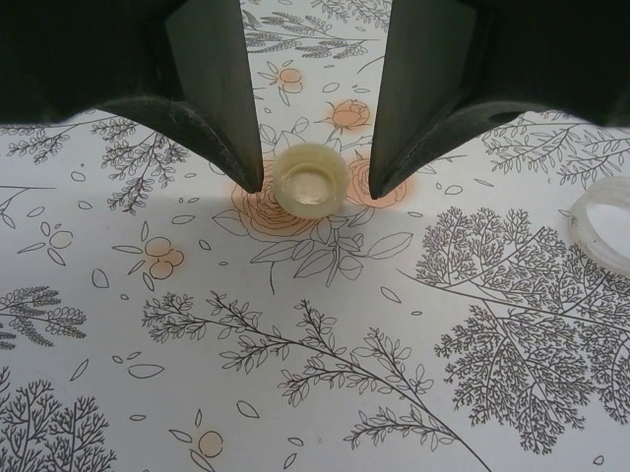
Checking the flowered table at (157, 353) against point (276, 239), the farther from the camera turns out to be point (276, 239).
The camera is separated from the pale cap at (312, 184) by 15.5 centimetres.
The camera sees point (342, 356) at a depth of 13.2 centimetres.
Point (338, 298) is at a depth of 14.1 centimetres.
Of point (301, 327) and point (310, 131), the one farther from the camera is point (310, 131).
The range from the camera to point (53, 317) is 13.3 centimetres.
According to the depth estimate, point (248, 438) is 11.9 centimetres from the camera.
